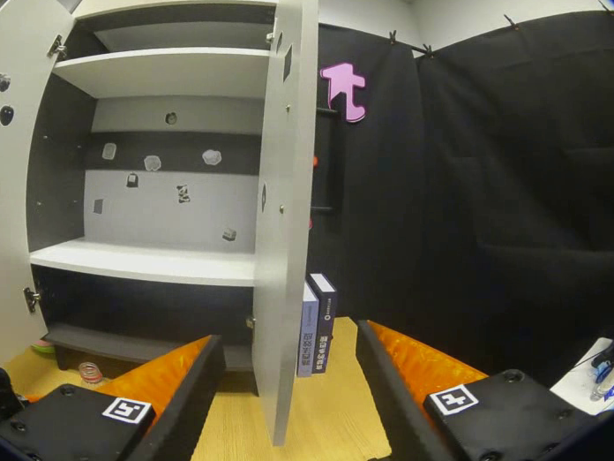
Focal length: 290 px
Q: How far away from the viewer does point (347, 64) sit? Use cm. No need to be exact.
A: 94 cm
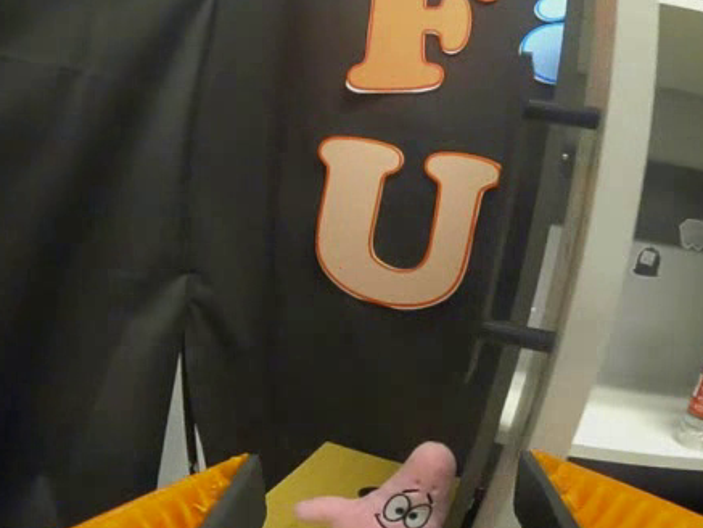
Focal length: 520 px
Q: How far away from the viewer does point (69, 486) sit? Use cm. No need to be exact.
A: 69 cm
